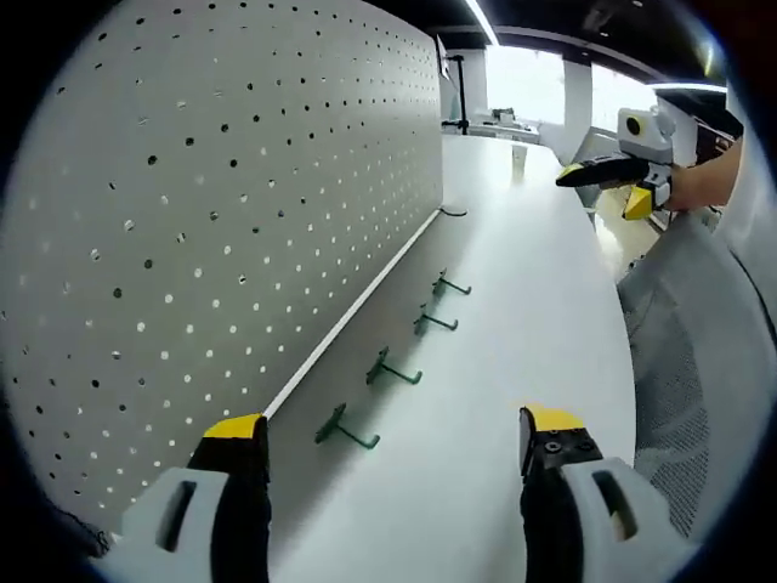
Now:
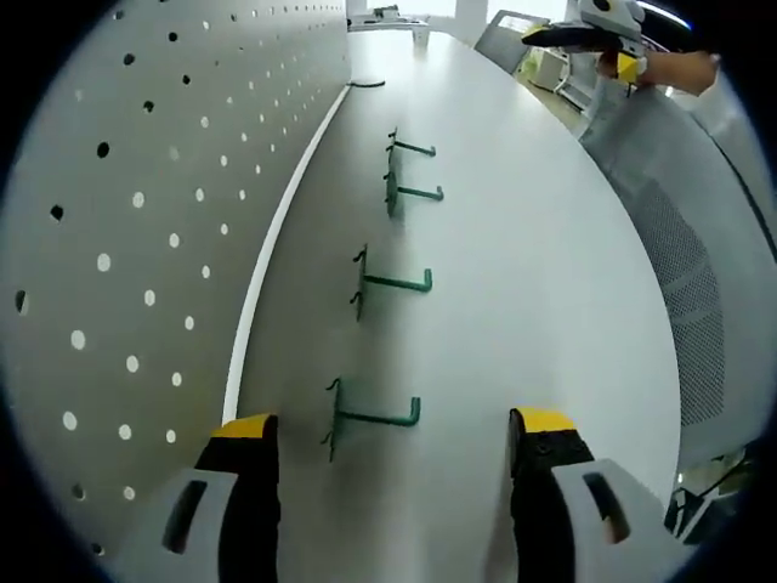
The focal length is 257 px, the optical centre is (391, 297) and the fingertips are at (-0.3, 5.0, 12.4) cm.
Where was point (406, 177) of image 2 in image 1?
[434, 309]
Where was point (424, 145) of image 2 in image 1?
[463, 284]
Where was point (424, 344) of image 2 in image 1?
[398, 411]
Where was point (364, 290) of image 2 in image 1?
[377, 372]
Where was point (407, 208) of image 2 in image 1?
[428, 330]
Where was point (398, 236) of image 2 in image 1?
[415, 347]
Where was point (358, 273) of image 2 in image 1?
[378, 360]
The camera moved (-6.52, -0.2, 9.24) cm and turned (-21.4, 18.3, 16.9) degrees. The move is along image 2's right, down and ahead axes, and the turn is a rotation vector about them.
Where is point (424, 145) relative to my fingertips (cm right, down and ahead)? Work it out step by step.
Same point in image 1: (463, 284)
Lens distortion: significant, but it mostly cancels in the depth
Without the rotation = (463, 284) rotated by (21.4, -18.3, -16.9) degrees = (360, 174)
Disparity in x = 360 - 424 = -64 px
Pixels from centre = 360 - 391 = -31 px
Depth = (focal length * move right - pixels from centre * move ahead) / disparity = (257 * (-6.52) - (-31) * 9.24) / (-64) = (-1675.64 - (-286.44)) / (-64) = -1389.2 / (-64) = 21.7 cm
Right of the camera: about 3.1 cm
Down from the camera: about -14.7 cm
Offset = (right, down, depth) - fingertips = (3.1, -14.7, 21.7) - (-0.3, 5.0, 12.4) = (3.4, -19.7, 9.3) cm
Is that point where the fingertips would close? no
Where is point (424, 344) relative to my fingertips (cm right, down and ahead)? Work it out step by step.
Same point in image 1: (398, 411)
Lens distortion: small
Without the rotation = (398, 411) rotated by (21.4, -18.3, -16.9) degrees = (335, 316)
Disparity in x = 335 - 424 = -89 px
Pixels from centre = 335 - 391 = -56 px
Depth = (focal length * move right - pixels from centre * move ahead) / disparity = (257 * (-6.52) - (-56) * 9.24) / (-89) = (-1675.64 - (-517.44)) / (-89) = -1158.2 / (-89) = 13.0 cm
Right of the camera = (x - centre x) * depth / focal length = (424 - 391) * 13.0 / 257 = 1.7 cm
Down from the camera = (y - centre y) * depth / focal length = (344 - 297) * 13.0 / 257 = 2.4 cm
Offset = (right, down, depth) - fingertips = (1.7, 2.4, 13.0) - (-0.3, 5.0, 12.4) = (2.0, -2.6, 0.6) cm
Is that point where the fingertips would close? no
